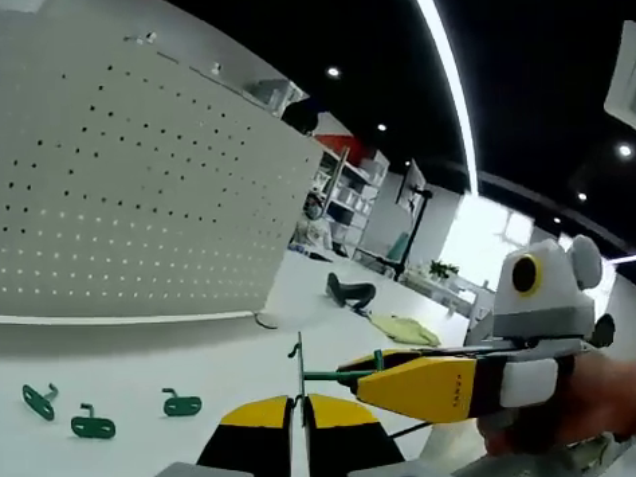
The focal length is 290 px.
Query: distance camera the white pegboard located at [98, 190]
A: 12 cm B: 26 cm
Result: B
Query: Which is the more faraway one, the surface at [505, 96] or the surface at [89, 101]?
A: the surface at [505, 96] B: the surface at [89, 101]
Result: A
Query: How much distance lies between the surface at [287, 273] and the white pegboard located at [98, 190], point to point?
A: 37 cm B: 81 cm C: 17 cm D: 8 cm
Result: B
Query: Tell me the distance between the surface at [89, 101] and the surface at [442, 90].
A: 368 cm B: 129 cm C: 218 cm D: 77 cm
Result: A
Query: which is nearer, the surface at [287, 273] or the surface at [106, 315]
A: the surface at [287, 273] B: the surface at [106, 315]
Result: B
